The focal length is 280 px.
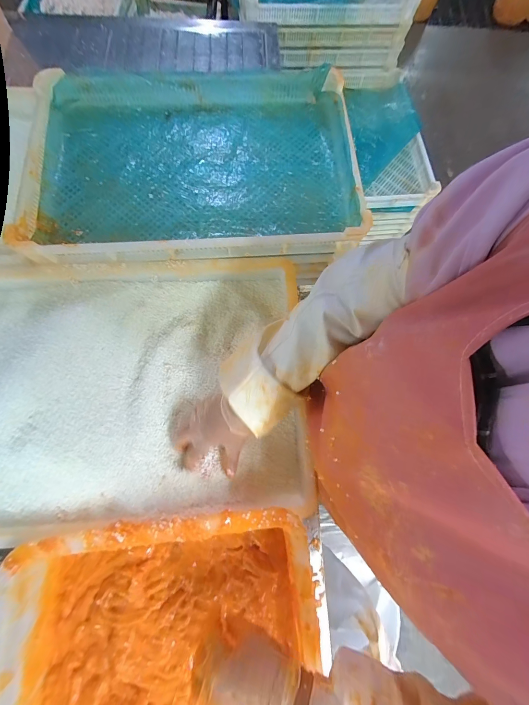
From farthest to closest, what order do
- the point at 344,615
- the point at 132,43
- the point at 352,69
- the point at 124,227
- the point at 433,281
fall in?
the point at 352,69, the point at 132,43, the point at 344,615, the point at 124,227, the point at 433,281

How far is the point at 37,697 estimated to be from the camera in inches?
15.57

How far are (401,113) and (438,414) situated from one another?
1.25 meters

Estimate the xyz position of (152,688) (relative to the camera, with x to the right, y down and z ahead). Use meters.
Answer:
(-0.144, 0.433, 0.398)

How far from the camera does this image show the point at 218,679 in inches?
12.11

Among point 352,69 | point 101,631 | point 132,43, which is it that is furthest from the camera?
point 352,69

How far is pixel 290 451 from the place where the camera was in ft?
1.57

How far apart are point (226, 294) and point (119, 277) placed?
19.1 cm

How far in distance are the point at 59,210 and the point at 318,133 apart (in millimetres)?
519

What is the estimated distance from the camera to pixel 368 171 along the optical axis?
3.034 feet

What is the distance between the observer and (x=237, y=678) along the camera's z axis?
0.31 m

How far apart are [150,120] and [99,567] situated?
2.593ft

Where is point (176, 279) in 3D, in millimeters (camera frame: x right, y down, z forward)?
(-162, -138, 526)

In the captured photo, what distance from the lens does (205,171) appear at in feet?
1.73

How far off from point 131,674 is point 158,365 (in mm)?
410

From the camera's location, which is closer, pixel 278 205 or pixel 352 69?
pixel 278 205

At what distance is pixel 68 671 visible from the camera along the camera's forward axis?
40.9 centimetres

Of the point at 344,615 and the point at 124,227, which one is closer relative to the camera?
the point at 124,227

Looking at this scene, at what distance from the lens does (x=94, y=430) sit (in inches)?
17.24

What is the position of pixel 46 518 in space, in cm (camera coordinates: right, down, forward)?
(-30.4, 22.9, 42.0)

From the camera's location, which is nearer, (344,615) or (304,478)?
(304,478)

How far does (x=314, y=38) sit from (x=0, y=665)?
159.5 cm

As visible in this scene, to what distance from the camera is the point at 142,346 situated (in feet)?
1.71
